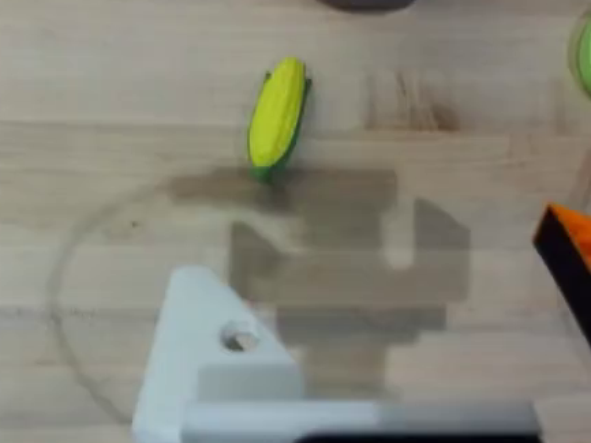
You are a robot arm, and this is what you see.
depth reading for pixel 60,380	37.0 cm
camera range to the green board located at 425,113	no green board in view
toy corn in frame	yes
